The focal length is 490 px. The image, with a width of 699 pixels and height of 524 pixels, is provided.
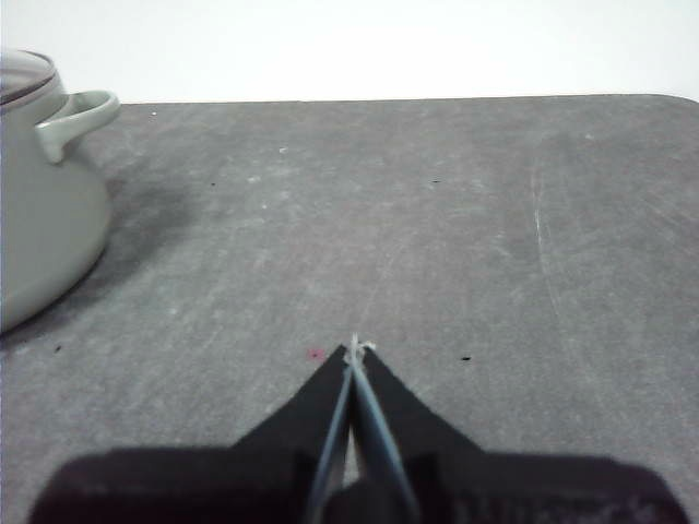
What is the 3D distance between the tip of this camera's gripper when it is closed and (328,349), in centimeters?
16.6

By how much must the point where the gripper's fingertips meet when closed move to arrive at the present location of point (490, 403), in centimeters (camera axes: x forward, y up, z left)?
(12.6, -4.9, -7.0)

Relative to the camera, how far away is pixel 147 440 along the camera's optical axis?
24.7 cm

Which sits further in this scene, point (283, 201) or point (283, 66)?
point (283, 66)

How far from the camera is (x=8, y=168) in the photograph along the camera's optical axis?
272 millimetres

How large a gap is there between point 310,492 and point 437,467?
0.023 m

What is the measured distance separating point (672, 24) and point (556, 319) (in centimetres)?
55.0

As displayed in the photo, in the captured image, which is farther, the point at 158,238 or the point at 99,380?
the point at 158,238

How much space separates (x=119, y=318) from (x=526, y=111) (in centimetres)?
55.5

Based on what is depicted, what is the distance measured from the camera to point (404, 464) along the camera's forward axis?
74mm

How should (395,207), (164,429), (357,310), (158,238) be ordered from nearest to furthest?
(164,429), (357,310), (158,238), (395,207)

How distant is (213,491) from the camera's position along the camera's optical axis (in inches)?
2.05

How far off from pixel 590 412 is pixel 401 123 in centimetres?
45.8

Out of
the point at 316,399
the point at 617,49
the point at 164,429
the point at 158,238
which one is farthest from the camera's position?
the point at 617,49

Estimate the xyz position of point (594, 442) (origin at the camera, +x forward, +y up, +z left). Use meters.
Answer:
(0.239, -0.088, -0.114)

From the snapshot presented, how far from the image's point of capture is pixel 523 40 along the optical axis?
2.180ft

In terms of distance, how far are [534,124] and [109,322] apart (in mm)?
521

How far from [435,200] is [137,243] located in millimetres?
259

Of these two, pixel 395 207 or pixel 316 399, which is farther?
pixel 395 207

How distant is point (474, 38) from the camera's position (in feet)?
2.189

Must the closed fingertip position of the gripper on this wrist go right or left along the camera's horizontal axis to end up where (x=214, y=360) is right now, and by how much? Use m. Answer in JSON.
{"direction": "left", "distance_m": 0.085}

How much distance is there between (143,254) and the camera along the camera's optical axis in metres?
0.388

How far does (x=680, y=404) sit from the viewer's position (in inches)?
10.09

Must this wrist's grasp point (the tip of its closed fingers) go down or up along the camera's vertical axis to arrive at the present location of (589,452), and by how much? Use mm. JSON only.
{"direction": "down", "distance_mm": 65}

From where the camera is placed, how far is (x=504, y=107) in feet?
2.201

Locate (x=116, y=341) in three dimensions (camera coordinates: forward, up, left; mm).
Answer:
(307, -50, 150)

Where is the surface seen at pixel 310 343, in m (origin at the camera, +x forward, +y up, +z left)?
(0.301, -0.051, 0.029)
